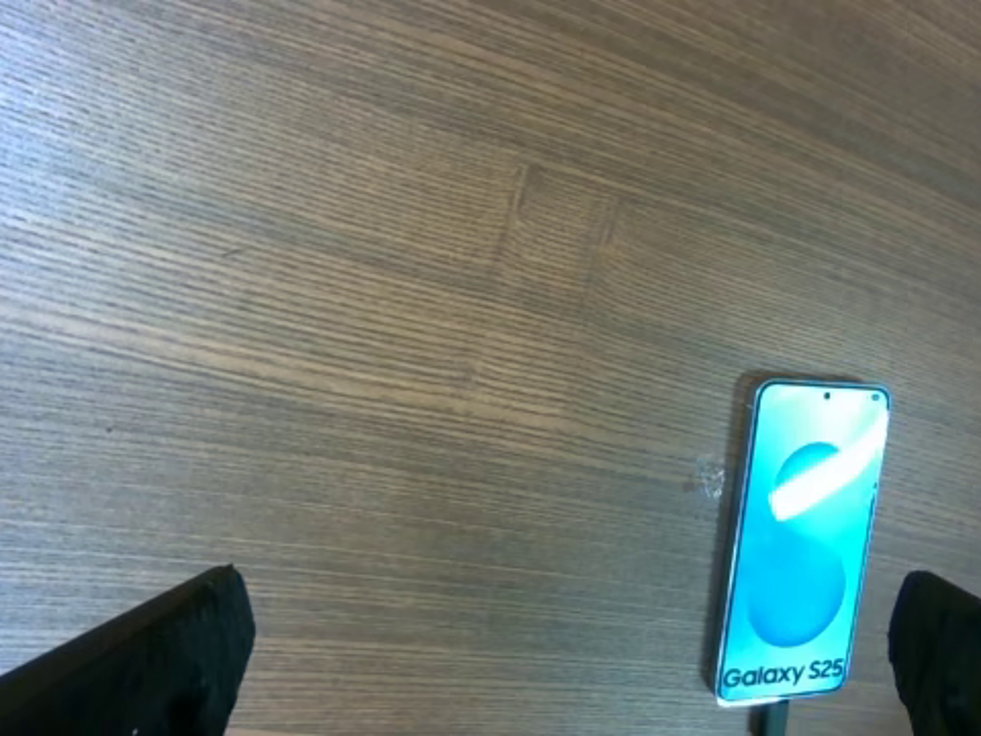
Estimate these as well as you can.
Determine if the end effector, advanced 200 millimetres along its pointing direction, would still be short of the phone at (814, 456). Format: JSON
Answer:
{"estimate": false}
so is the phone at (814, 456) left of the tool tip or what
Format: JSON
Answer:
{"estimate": false}
